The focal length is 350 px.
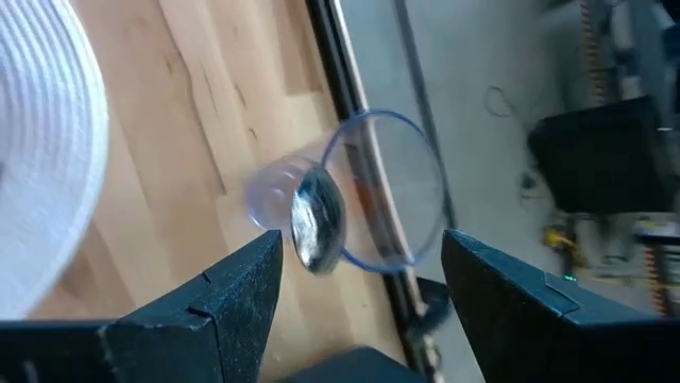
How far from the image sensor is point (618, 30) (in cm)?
232.7

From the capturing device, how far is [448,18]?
178.0 centimetres

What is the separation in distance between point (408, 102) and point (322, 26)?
4.317 feet

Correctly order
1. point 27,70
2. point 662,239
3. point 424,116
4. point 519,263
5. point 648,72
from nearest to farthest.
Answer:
point 519,263 < point 27,70 < point 424,116 < point 648,72 < point 662,239

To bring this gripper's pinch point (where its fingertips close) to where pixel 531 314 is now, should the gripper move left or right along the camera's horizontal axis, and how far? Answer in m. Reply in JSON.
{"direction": "right", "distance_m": 0.026}

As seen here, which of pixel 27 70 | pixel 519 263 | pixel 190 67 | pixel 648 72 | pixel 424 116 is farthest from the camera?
pixel 648 72

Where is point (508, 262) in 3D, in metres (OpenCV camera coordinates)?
(0.039, 0.016, 0.080)

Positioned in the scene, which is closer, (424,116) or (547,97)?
(424,116)

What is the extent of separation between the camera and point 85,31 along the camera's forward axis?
9.32 inches

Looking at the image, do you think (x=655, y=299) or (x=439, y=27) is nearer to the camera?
(x=439, y=27)

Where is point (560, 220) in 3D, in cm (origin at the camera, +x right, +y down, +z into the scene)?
(146.3, 18.3, 227.9)

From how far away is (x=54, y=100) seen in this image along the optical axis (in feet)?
0.736

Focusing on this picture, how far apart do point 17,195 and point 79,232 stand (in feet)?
0.129

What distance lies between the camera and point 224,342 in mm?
64

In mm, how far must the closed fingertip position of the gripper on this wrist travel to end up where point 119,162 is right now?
220

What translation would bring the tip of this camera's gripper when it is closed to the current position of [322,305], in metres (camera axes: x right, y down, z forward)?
(-0.029, 0.089, 0.219)

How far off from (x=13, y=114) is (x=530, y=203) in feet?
7.624

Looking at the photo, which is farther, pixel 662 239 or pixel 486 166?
pixel 662 239

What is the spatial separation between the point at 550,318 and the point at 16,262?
0.922 ft

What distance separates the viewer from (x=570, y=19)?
254.7 centimetres

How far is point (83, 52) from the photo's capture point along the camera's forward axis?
9.23 inches

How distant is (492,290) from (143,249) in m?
0.248

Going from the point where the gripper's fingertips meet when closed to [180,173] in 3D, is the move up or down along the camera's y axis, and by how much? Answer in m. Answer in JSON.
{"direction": "up", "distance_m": 0.033}

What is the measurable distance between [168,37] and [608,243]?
129.24 inches

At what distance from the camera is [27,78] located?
0.715 feet

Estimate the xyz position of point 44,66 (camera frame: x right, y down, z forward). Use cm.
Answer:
(-19.4, -8.3, 22.3)

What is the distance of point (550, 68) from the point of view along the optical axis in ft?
7.641
